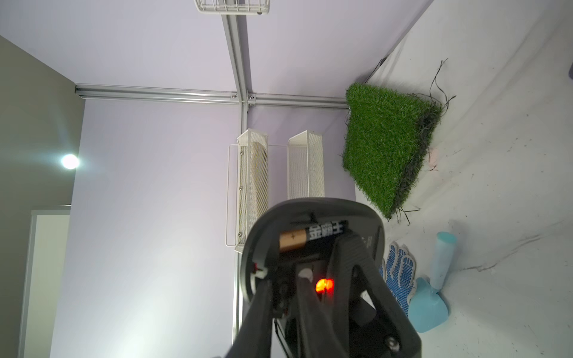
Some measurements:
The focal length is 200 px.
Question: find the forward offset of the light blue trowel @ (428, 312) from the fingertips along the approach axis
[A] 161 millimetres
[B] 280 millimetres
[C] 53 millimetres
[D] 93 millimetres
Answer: A

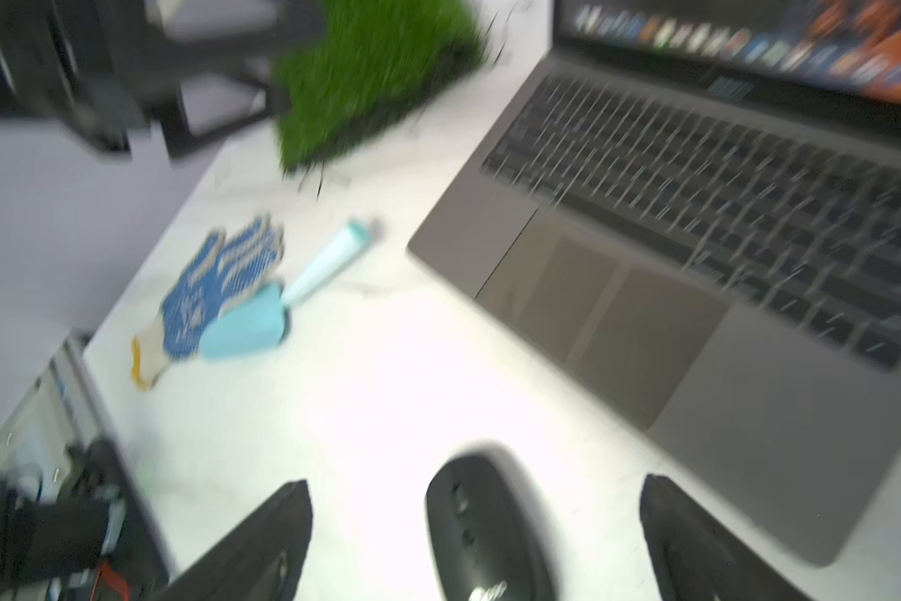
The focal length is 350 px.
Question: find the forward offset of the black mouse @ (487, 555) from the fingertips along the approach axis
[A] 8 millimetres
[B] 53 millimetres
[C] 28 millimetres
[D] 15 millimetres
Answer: B

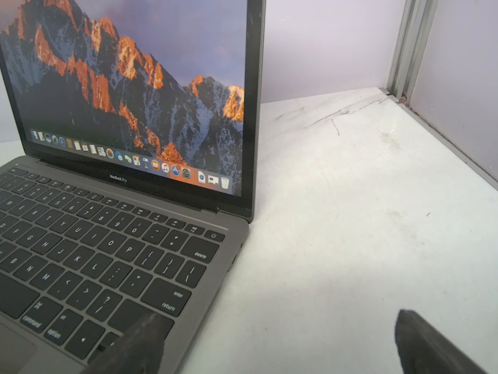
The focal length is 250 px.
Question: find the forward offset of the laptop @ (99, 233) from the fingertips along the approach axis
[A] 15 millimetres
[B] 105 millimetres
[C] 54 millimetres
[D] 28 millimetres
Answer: B

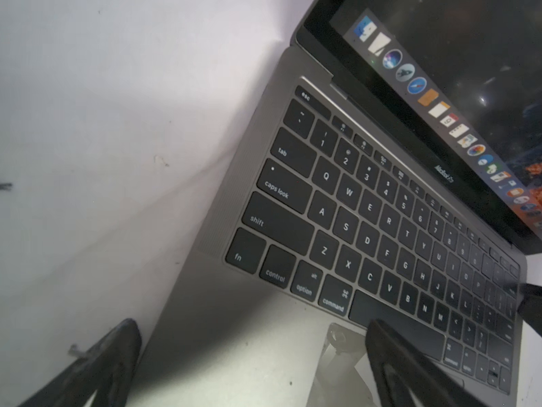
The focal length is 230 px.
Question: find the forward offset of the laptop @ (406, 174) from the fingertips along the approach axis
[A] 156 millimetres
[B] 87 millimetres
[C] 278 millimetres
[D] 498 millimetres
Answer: B

